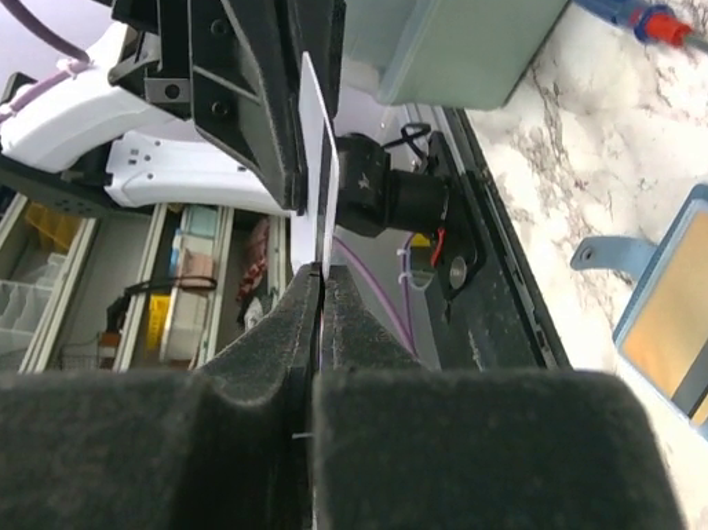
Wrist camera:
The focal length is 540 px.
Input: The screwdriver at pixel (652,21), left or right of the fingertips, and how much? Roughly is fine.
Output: right: 182 mm
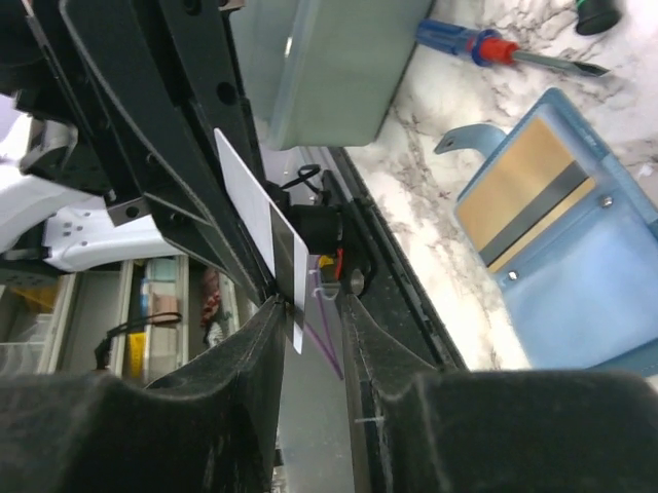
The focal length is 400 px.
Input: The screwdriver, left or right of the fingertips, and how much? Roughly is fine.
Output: right: 110 mm
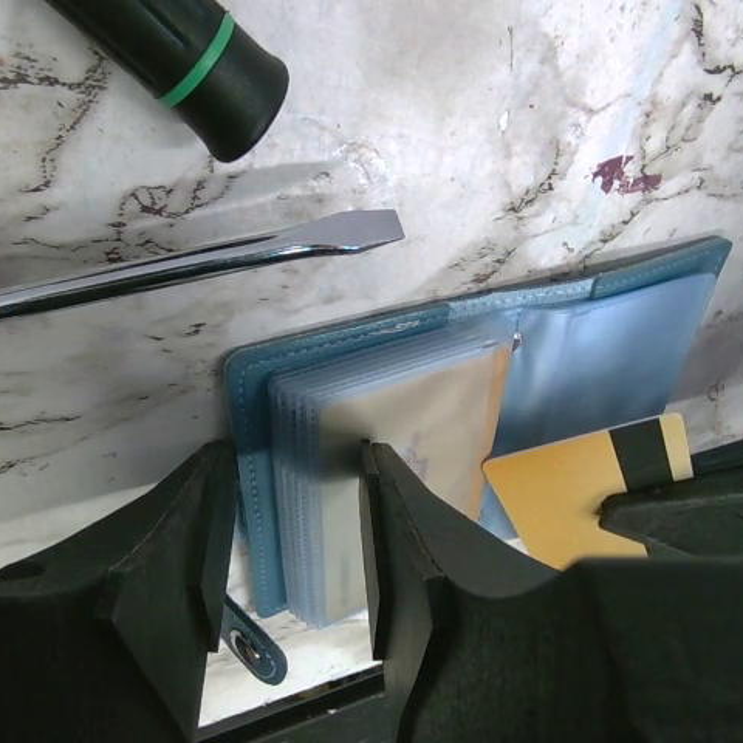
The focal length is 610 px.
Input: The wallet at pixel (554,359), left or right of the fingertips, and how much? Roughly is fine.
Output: right: 72 mm
